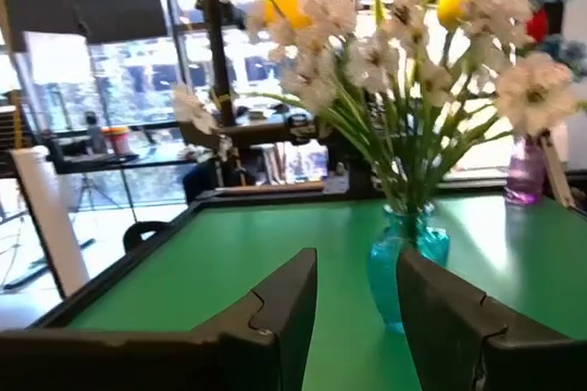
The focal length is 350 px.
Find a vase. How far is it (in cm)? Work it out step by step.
Location: (527, 166)
Opposite edges: (509, 168), (544, 173)
Size in the image = sqrt((544 - 509)^2 + (173 - 168)^2) = 35 px
True size ≈ 6.4 cm
Depth = focal length * true size / size in the image = 350 * 6.4 / 35 = 64.0 cm
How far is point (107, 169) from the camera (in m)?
1.956
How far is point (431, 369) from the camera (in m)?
0.079
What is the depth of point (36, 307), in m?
2.023
